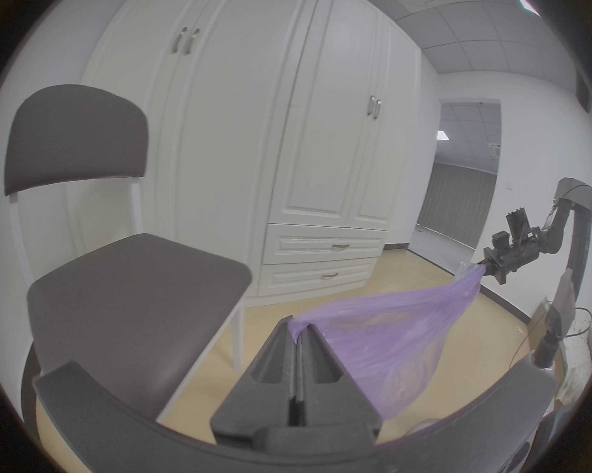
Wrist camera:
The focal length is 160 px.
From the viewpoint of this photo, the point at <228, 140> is 45 centimeters away.
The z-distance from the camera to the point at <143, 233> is 35 centimeters.
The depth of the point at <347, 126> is 59 centimeters.
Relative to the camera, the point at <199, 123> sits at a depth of 39 centimeters.
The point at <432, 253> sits 237 centimeters from the camera.
